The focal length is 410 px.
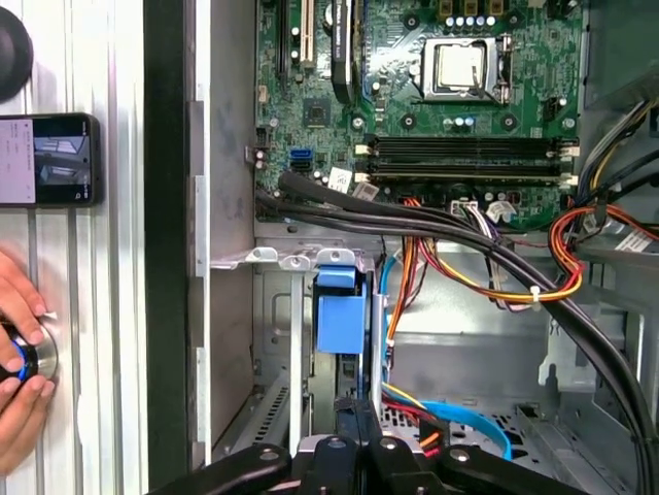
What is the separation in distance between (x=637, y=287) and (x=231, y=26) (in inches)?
11.74

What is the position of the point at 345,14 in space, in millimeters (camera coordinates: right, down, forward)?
(9, -144, 244)

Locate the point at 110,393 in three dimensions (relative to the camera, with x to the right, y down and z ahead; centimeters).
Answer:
(-20.1, 12.9, 36.9)

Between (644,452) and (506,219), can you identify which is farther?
(506,219)

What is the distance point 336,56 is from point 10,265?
1.100ft

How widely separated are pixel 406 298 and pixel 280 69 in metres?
0.197

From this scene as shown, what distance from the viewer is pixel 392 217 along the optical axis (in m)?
0.251

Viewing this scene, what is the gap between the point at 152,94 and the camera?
17.0 cm

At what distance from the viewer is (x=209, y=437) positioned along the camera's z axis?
18.5 cm

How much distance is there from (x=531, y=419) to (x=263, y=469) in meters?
0.292

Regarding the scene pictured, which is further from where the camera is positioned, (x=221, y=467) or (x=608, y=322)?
(x=608, y=322)

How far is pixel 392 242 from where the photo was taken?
10.91 inches

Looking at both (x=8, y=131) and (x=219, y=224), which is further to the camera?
(x=8, y=131)

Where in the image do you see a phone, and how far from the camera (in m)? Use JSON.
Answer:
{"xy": [46, 159], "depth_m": 0.347}

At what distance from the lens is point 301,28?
0.309 m

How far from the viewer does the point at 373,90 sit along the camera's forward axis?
1.021ft

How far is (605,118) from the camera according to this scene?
0.308 meters

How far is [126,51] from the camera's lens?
347mm
